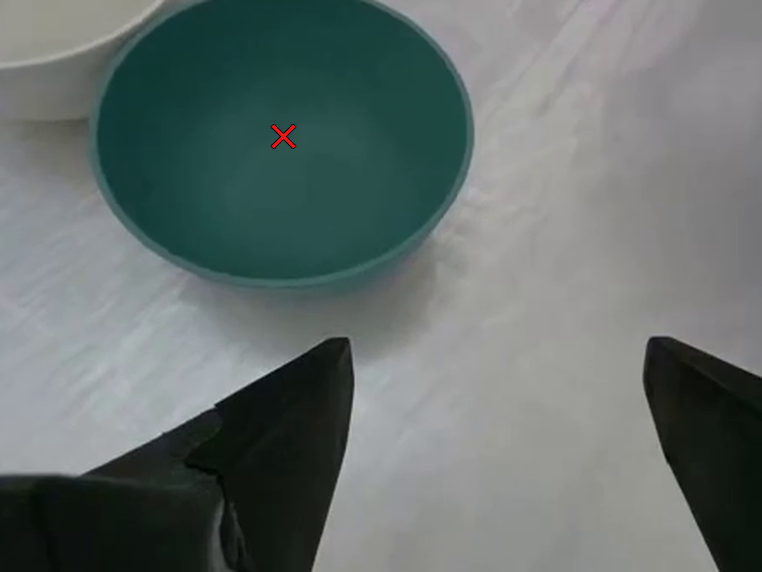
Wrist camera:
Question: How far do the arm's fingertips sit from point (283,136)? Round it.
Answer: The gap is 21 cm.

